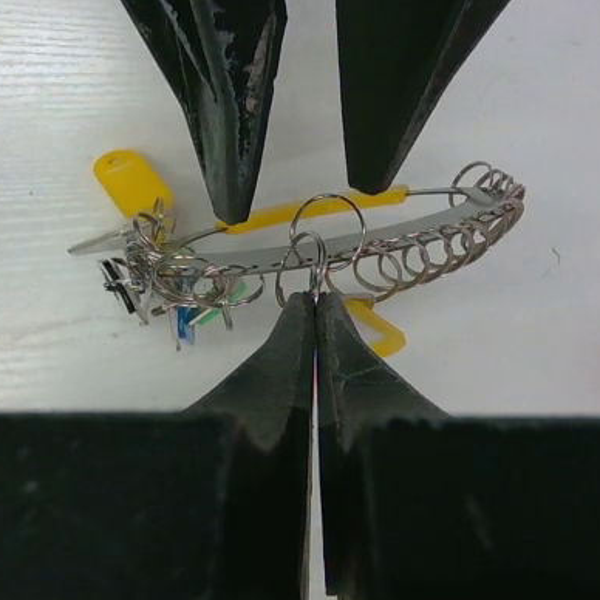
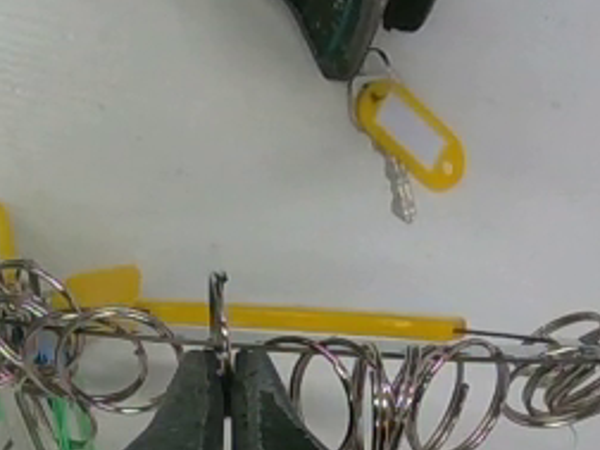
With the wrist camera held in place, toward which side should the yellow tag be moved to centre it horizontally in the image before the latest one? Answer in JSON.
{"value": "right"}
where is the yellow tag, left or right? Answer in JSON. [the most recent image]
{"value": "right"}
